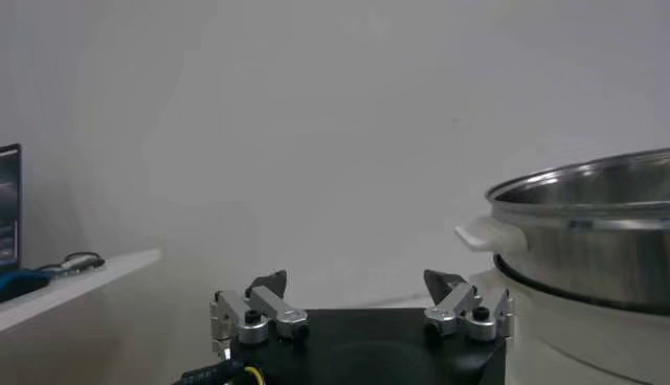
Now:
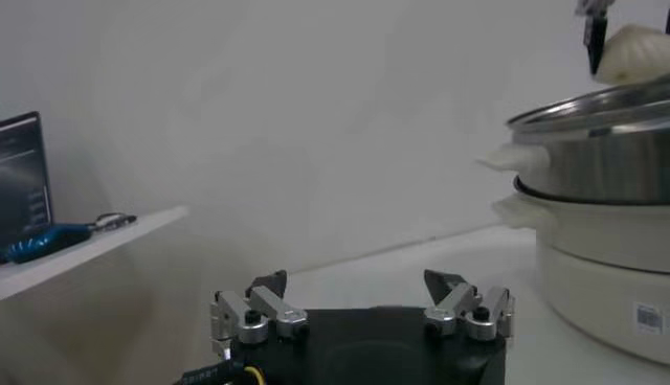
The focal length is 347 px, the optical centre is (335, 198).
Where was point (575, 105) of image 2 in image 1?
[557, 175]
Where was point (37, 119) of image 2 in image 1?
[18, 151]
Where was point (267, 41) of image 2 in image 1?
[259, 87]
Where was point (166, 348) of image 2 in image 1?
out of view
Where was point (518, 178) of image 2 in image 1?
[499, 254]
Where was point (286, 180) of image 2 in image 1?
[269, 226]
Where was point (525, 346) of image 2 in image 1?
out of view
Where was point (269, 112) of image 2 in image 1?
[256, 157]
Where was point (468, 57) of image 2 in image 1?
[457, 114]
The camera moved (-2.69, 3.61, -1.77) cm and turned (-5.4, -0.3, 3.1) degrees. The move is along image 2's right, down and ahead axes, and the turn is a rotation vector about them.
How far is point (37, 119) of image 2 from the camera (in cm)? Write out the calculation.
Match in image 1: (18, 151)
Lens distortion: small
Corrected for the turn = (18, 151) rotated by (5.4, 0.3, -3.1) degrees = (14, 135)
Parallax in x = 14 - 37 = -23 px
Pixels from centre = 14 - 335 = -321 px
Depth = (focal length · move right - pixels from centre · move ahead) / parallax = (347 · (-2.69) - (-321) · (-1.77)) / (-23) = (-933.43 - 568.17) / (-23) = -1501.6 / (-23) = 65.3 cm
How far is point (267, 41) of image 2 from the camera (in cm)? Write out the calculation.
Match in image 1: (259, 87)
Lens distortion: small
Corrected for the turn = (259, 87) rotated by (5.4, 0.3, -3.1) degrees = (251, 54)
Parallax in x = 251 - 267 = -16 px
Pixels from centre = 251 - 335 = -84 px
Depth = (focal length · move right - pixels from centre · move ahead) / parallax = (347 · (-2.69) - (-84) · (-1.77)) / (-16) = (-933.43 - 148.68) / (-16) = -1082.11 / (-16) = 67.6 cm
